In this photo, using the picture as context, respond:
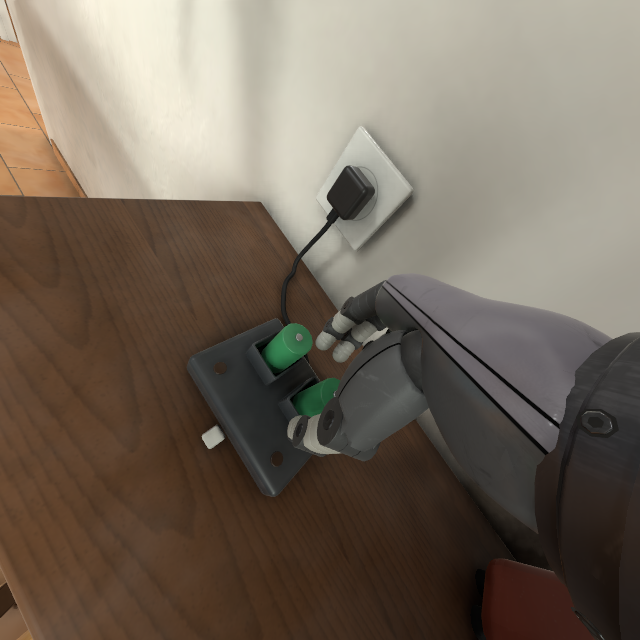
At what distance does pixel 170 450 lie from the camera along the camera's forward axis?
156 mm

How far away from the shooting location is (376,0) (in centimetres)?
18.5

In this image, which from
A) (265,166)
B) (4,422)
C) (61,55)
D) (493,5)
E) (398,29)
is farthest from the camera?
(61,55)

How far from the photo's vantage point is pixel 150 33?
1.227ft

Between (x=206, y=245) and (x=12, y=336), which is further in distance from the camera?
(x=206, y=245)

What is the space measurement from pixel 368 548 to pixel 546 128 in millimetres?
351

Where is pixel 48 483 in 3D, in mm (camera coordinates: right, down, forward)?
(-149, 90, 123)

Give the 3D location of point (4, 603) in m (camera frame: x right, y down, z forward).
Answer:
(-0.666, 0.599, 0.475)

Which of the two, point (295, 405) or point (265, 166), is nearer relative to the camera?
point (295, 405)

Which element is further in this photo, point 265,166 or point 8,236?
point 265,166

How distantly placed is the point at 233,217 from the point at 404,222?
213 mm

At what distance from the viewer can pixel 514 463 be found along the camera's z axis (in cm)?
4.1

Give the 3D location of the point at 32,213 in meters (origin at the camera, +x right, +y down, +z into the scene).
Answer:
(-0.227, -0.084, 0.178)

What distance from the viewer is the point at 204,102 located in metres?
0.35

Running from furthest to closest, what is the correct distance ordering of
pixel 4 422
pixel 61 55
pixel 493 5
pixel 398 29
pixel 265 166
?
pixel 61 55 → pixel 265 166 → pixel 398 29 → pixel 493 5 → pixel 4 422

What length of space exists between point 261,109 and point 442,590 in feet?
1.86

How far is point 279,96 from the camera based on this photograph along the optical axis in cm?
26.9

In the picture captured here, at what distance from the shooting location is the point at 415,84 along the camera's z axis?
0.19 m

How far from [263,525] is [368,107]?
1.207ft

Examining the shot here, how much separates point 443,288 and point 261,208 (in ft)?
1.06

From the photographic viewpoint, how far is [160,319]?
192mm

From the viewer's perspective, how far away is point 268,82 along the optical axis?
0.890 feet
